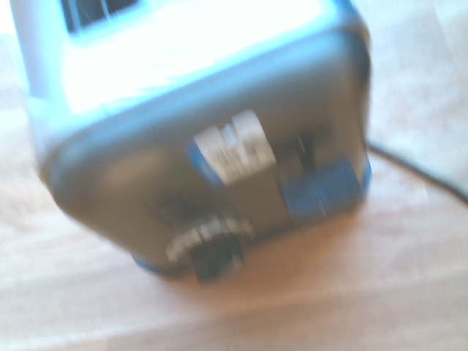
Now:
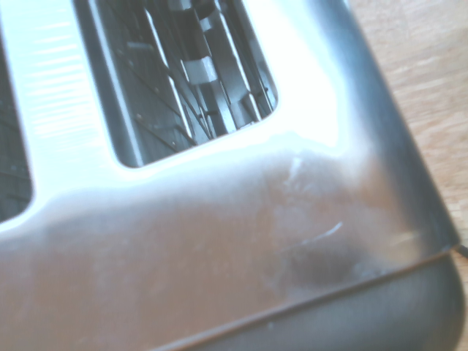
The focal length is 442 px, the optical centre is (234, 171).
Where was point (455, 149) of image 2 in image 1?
[406, 100]
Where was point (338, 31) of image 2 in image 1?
out of view
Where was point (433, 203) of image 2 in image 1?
[353, 13]
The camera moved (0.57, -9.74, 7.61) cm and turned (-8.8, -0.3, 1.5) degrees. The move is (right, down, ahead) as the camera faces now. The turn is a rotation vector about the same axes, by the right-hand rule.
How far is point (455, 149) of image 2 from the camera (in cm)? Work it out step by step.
Same point in image 1: (406, 100)
Lens distortion: small
Without the rotation = (406, 100) rotated by (8.8, 0.3, -1.5) degrees = (412, 23)
Disparity in y = 23 − 149 = -126 px
Pixels from centre = 23 − 171 = -148 px
Depth = (focal length × move down − pixels from centre × move ahead) ÷ disparity = (442 × (-9.74) − (-148) × 7.61) ÷ (-126) = (-4305.08 − (-1126.28)) ÷ (-126) = -3178.8 ÷ (-126) = 25.2 cm
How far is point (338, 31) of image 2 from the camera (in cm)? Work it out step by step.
Same point in image 1: out of view, so can't triangulate
Depth ≈ 9.7 cm
